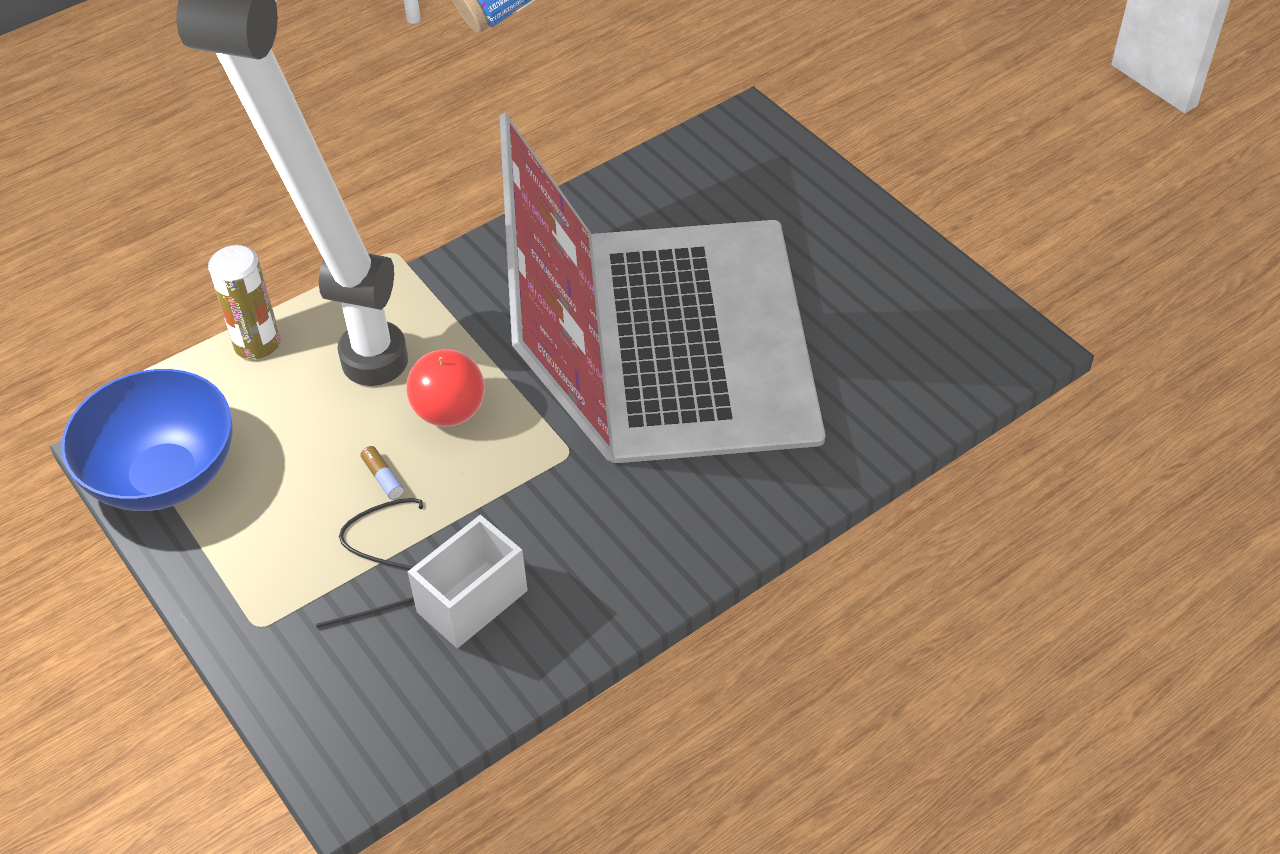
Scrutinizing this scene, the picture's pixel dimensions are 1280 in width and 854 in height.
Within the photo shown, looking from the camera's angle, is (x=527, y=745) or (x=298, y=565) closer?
(x=298, y=565)

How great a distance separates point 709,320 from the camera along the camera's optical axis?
1824 mm

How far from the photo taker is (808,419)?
1.732 metres

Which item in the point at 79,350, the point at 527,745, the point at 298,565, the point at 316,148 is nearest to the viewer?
the point at 316,148

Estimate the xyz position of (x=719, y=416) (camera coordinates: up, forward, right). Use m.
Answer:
(0.011, 1.735, 0.085)

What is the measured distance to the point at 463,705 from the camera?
1.534 meters

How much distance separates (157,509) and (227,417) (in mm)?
120

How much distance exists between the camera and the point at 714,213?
195.3 centimetres

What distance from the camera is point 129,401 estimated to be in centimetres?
173.1

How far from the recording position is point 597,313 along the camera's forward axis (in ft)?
6.003

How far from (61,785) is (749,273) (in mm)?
1178

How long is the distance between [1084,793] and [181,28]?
1.528m

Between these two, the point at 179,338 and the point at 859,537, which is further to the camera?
the point at 179,338

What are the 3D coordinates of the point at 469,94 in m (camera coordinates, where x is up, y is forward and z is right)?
(0.639, 3.121, -0.328)

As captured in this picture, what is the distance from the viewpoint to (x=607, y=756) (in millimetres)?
2221

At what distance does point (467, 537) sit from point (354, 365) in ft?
0.952

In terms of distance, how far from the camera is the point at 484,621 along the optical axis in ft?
5.196
